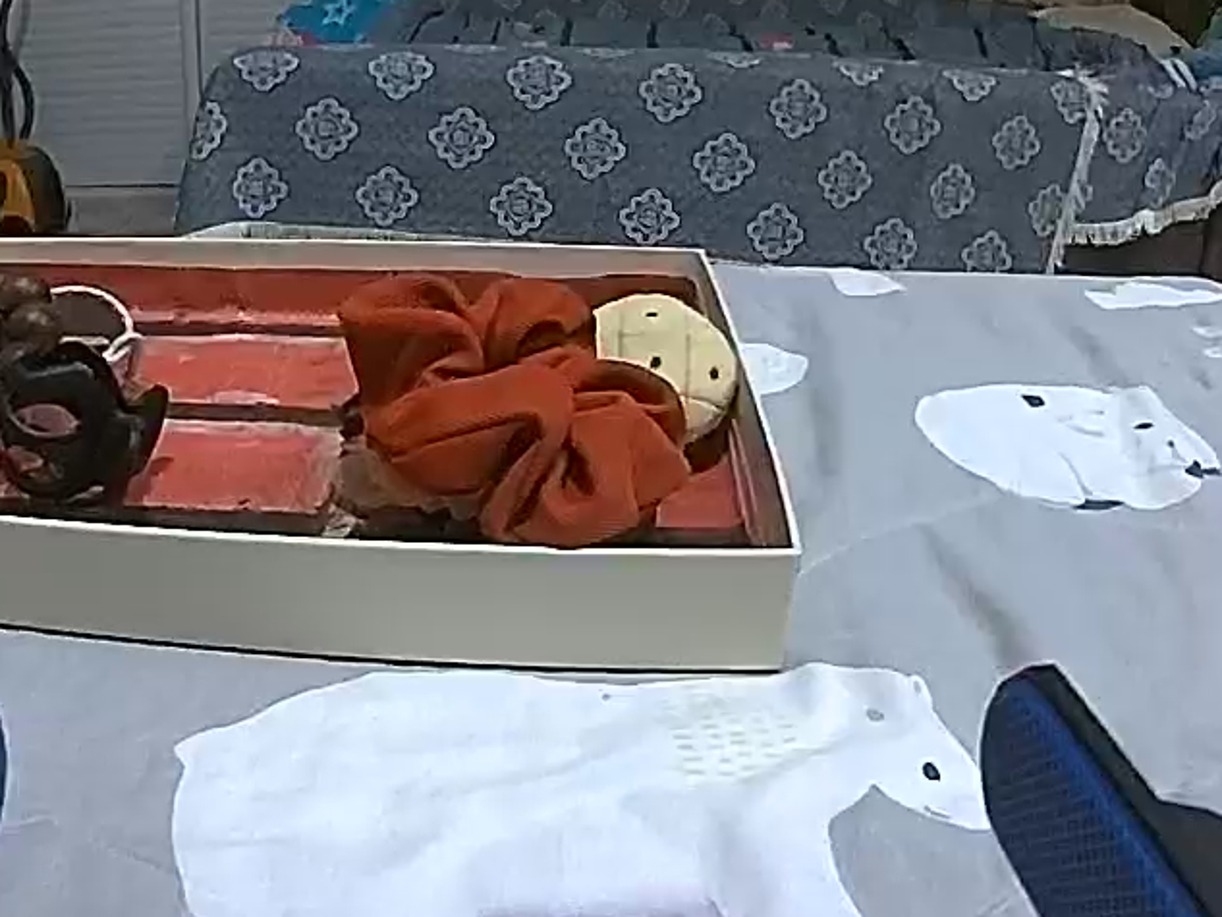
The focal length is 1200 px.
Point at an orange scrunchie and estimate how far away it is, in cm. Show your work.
Pixel: (487, 398)
Opposite edges: (363, 411), (682, 411)
Apparent size = 682 - 363 = 319 px
Real size ≈ 8.2 cm
Distance = focal length × real size / apparent size = 1200 × 8.2 / 319 = 30.8 cm
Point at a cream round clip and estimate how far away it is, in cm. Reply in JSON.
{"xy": [649, 329], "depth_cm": 37.8}
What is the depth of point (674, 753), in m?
0.25
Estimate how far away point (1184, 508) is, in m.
0.34
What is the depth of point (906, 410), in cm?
40.9
